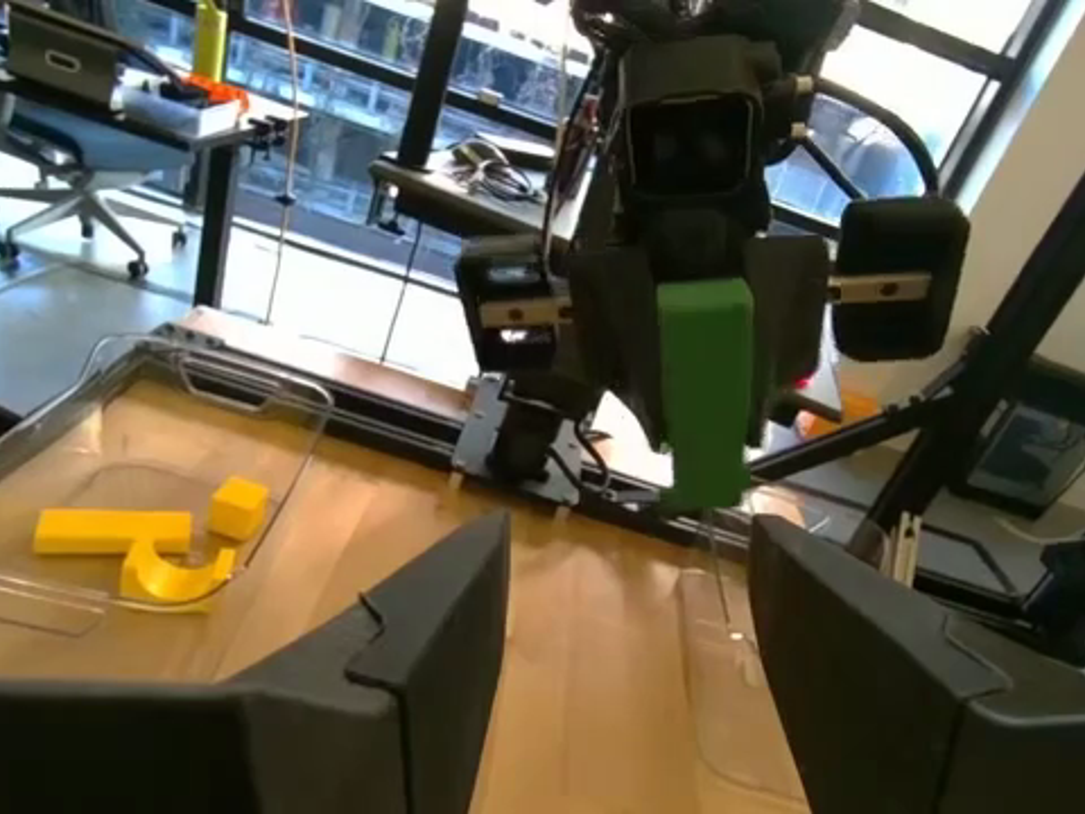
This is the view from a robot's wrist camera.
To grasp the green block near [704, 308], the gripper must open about 2.6 centimetres.
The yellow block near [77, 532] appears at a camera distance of 49.4 centimetres.
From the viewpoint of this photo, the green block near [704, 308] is 21.8 centimetres away.
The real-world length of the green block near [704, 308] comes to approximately 7.4 centimetres.
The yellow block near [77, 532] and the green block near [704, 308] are 47.6 centimetres apart.
